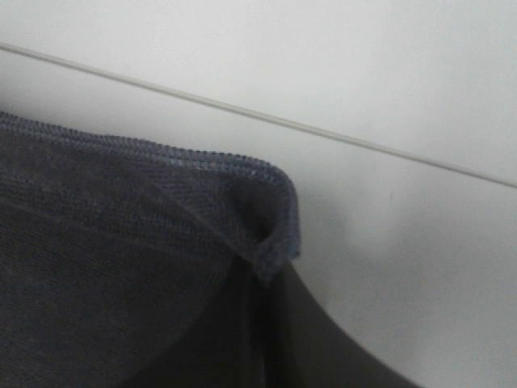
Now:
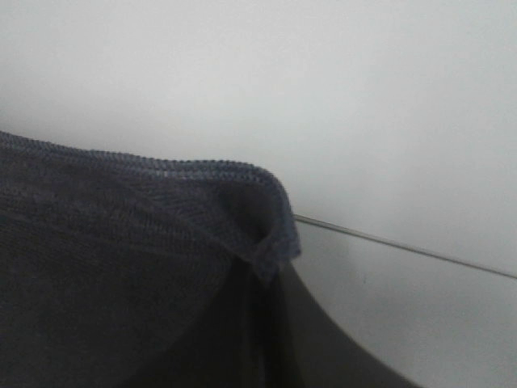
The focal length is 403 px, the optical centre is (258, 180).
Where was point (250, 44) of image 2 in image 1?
out of view
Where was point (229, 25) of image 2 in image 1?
out of view
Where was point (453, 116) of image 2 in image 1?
[500, 20]
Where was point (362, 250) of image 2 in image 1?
[390, 165]
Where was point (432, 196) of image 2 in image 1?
[470, 109]
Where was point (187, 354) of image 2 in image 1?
on the gripper
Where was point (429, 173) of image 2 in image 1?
[468, 83]
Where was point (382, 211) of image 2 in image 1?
[414, 124]
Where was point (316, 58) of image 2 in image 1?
out of view
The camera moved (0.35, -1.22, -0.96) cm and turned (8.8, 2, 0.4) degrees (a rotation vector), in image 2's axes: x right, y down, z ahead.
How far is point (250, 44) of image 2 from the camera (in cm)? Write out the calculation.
In image 1: out of view, so can't triangulate
Depth ≈ 24.7 cm
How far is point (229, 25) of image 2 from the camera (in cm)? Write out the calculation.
In image 1: out of view, so can't triangulate
Depth ≈ 25.3 cm
